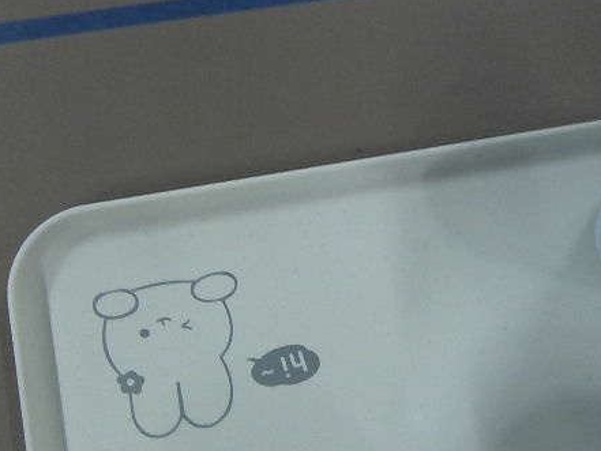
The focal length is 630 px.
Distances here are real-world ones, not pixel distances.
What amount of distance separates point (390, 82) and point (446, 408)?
0.143m

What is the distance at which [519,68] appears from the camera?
0.284 m

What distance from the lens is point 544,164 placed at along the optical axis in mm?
278

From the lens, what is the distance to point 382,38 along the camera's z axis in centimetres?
28.5

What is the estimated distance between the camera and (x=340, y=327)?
0.266 meters

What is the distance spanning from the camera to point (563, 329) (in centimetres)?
26.8

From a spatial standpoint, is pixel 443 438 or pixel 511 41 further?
pixel 511 41

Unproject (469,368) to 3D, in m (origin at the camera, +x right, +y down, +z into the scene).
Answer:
(0.071, 0.060, 0.265)

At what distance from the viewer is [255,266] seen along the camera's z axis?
0.269 metres

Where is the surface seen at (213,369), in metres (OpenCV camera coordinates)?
(-0.036, 0.060, 0.263)

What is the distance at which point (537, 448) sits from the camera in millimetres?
261

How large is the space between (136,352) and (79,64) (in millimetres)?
127

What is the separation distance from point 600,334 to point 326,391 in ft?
0.394

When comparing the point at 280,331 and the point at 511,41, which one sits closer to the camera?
the point at 280,331

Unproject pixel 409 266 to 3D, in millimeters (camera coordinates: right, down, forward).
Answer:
(47, 18, 271)

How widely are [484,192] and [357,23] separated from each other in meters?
0.094

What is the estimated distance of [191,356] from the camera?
0.263m

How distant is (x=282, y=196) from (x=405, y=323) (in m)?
0.075

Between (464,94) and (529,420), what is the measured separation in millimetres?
143

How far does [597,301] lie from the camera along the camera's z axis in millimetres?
270
